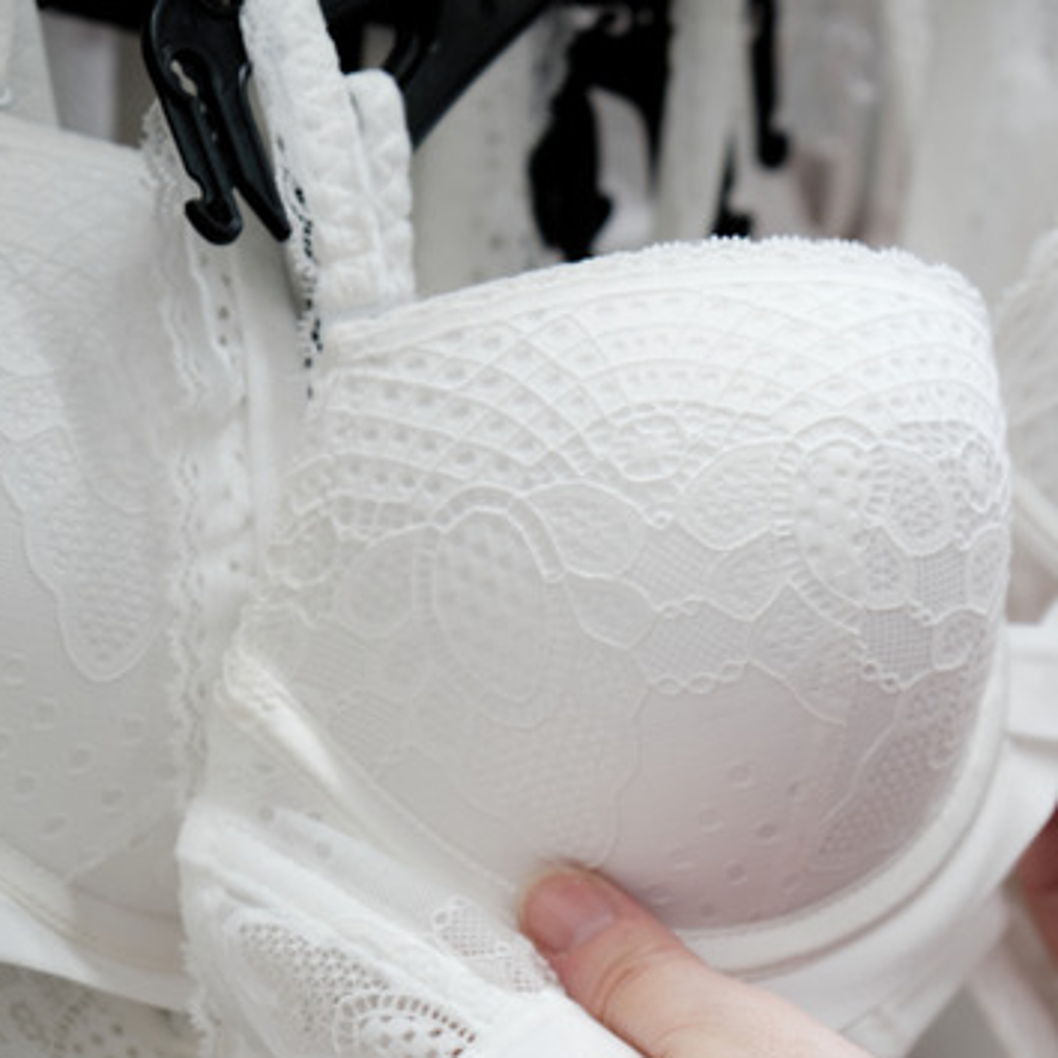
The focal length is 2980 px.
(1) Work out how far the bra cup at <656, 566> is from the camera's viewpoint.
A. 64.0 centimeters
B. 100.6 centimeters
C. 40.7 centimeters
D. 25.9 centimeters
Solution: A. 64.0 centimeters
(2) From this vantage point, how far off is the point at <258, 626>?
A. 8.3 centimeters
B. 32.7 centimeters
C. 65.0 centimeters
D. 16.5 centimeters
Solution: C. 65.0 centimeters
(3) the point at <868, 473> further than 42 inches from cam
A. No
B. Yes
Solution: A. No
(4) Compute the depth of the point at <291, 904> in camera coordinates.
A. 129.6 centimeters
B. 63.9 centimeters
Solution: B. 63.9 centimeters
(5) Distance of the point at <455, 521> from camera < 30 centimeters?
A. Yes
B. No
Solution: B. No
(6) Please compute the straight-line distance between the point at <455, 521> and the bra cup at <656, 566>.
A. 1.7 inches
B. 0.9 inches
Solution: A. 1.7 inches
